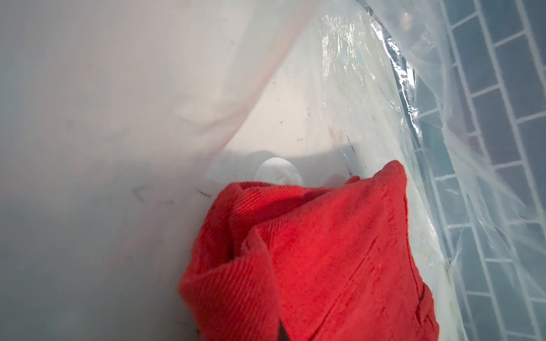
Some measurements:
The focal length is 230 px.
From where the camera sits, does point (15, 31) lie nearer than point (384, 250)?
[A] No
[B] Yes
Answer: [B]
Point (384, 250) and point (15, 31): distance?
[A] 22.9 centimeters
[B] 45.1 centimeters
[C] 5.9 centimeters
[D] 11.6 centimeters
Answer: [A]
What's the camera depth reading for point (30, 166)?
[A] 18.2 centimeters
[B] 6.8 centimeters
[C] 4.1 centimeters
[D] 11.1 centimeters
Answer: [B]
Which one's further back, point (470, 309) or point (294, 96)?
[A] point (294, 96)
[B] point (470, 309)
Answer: [B]
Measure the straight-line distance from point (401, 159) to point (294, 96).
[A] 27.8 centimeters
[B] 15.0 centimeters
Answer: [A]
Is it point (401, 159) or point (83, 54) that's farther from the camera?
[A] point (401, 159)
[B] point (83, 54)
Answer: [A]
